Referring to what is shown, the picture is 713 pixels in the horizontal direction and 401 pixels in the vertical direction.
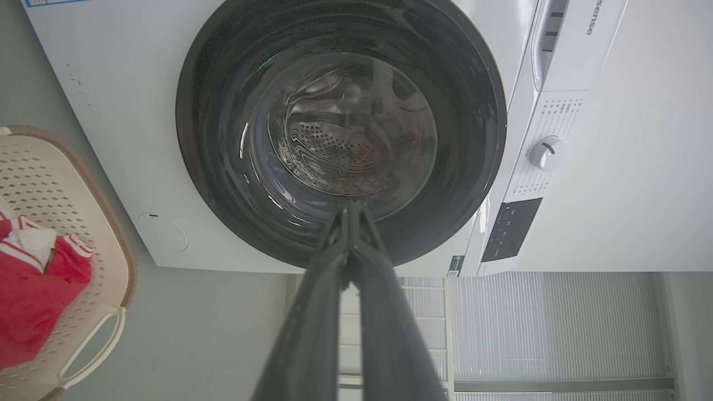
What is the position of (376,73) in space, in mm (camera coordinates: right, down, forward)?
(35, -181, 416)

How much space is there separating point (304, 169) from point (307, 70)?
0.190 meters

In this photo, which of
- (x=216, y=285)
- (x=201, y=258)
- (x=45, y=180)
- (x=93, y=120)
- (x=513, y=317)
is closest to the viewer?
(x=45, y=180)

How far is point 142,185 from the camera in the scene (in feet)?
1.700

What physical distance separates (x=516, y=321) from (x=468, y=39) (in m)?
1.830

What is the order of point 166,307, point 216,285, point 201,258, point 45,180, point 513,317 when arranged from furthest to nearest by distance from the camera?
1. point 513,317
2. point 216,285
3. point 166,307
4. point 201,258
5. point 45,180

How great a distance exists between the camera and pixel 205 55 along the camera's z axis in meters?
0.358

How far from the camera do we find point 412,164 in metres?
0.489

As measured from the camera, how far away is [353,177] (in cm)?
54.6

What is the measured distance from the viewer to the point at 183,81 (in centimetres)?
37.8

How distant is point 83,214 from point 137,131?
154mm

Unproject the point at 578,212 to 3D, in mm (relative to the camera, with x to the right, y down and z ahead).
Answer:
(477, 43, 567)

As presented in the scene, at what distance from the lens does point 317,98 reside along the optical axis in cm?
46.6

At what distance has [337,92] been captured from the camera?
0.455 meters

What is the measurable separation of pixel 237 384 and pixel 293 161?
110.8cm

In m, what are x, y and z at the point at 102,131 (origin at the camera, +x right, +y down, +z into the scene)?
(-0.435, -0.105, 0.462)

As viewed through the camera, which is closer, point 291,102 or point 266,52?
point 266,52

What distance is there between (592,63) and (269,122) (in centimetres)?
51.2

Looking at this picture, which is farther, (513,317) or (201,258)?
(513,317)

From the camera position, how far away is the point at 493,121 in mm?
391

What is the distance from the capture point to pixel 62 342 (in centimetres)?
35.5

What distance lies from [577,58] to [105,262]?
0.783 metres

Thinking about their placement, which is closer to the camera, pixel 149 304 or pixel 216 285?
pixel 149 304
